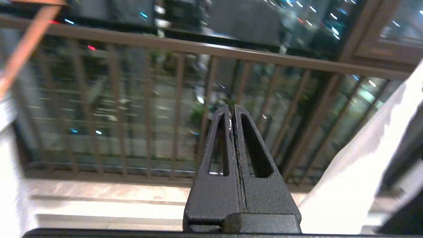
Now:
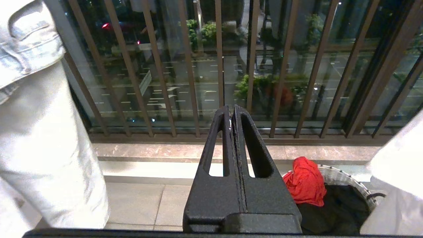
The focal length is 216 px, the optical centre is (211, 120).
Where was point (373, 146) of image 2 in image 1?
[299, 194]
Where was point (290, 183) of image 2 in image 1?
hidden
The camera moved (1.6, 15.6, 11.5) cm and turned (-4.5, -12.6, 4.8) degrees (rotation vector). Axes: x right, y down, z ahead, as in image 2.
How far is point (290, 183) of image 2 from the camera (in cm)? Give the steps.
Same point in image 1: hidden, so can't triangulate
Estimated depth ≈ 85.2 cm
